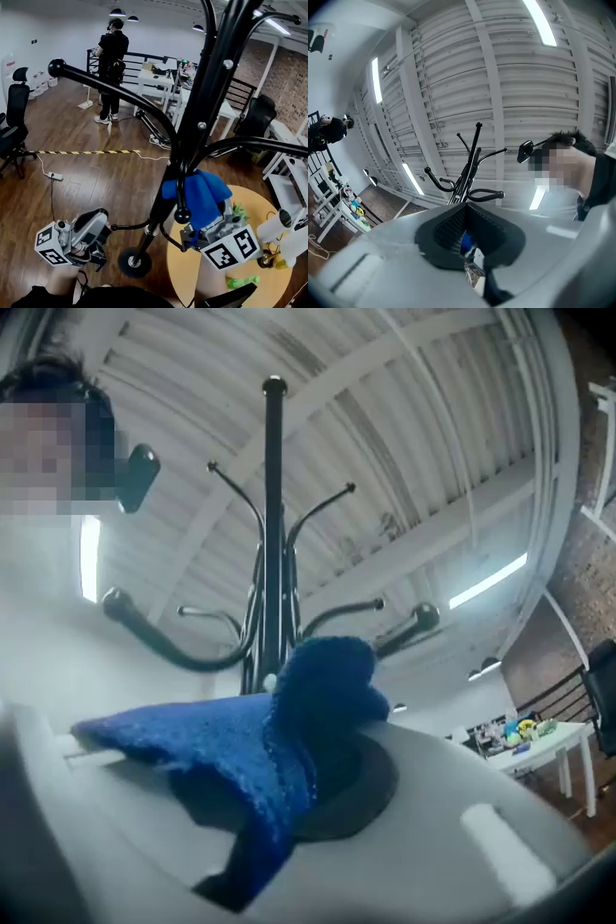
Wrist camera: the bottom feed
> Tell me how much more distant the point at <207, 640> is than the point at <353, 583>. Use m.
The point at <207, 640> is 1.11 metres farther back.
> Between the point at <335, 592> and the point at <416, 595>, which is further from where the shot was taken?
The point at <416, 595>.
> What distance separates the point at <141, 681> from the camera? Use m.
It's about 2.03 metres away.
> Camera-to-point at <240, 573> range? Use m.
2.04 metres from the camera.
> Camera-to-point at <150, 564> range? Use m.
It's 1.69 metres away.
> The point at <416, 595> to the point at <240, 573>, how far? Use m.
The distance is about 2.59 metres.
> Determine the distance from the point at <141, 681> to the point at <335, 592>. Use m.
~3.12 metres
